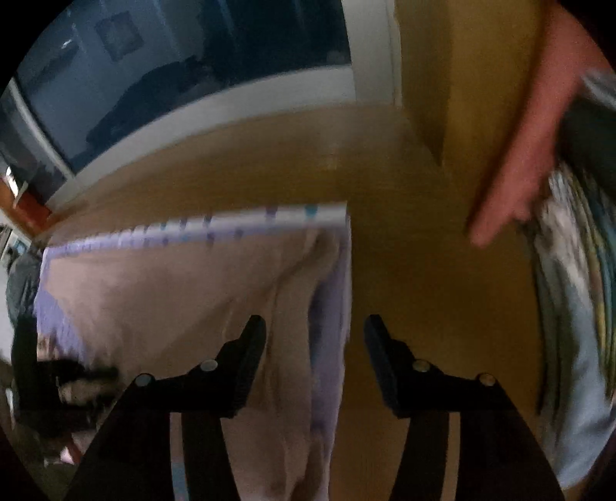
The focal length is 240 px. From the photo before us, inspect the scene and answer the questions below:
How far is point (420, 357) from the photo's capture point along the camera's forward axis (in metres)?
0.17

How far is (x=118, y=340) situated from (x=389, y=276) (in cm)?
32.7

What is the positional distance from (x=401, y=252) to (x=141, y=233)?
34.1 cm

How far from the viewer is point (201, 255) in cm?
24.5

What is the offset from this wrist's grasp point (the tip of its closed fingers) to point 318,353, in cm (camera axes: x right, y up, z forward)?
(0.4, -3.8, 5.0)

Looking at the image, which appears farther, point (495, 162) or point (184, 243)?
point (184, 243)

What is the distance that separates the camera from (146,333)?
21.2 centimetres

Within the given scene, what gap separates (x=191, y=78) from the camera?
0.19 metres

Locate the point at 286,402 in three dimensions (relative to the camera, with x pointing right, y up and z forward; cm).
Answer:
(-2.0, -11.1, 16.1)

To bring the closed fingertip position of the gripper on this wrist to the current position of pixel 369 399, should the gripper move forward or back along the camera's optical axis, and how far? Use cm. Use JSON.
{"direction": "forward", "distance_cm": 3.3}

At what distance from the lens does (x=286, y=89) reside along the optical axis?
0.669 feet

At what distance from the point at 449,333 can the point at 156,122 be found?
421 millimetres

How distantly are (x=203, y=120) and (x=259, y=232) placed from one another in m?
0.17

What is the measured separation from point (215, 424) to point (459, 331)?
19.4cm

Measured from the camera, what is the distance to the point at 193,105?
0.716 ft

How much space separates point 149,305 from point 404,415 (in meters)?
0.28

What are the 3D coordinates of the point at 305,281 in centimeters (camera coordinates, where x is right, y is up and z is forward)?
(-0.5, -1.8, 20.0)

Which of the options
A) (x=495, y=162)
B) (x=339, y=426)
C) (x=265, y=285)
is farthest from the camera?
(x=265, y=285)

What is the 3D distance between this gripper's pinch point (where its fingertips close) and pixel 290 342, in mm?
59

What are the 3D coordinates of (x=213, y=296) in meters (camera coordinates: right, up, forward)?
(-0.097, -0.036, 0.218)

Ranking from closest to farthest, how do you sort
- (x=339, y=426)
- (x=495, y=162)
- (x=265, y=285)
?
(x=495, y=162) < (x=339, y=426) < (x=265, y=285)

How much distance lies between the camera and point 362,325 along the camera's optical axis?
19.0 centimetres

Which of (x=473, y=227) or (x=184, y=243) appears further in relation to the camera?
(x=184, y=243)

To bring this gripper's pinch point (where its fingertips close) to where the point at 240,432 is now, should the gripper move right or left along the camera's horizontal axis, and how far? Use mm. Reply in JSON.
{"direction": "left", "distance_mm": 61}

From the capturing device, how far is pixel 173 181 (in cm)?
24.3

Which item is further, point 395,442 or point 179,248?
point 179,248

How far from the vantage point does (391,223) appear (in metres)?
0.22
